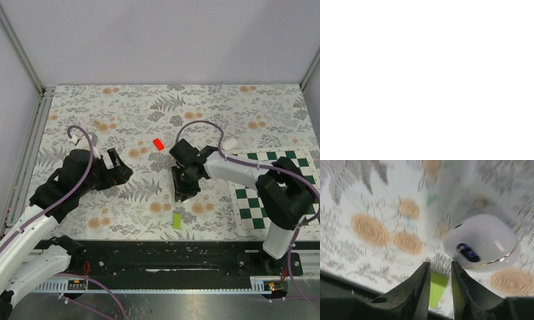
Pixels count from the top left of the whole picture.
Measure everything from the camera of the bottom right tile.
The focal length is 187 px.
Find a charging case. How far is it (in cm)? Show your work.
Location: (481, 241)
Endpoints: (460, 222), (505, 267)
Span in the image = √((505 − 460)² + (267 − 222)²) = 64 px
Real span ≈ 4.7 cm
Distance from the camera = focal length × real span / span in the image = 187 × 4.7 / 64 = 13.7 cm
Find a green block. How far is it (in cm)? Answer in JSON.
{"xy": [437, 286], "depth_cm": 19.0}
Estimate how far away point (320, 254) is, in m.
0.243
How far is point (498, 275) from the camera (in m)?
0.172
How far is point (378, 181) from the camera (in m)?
0.144
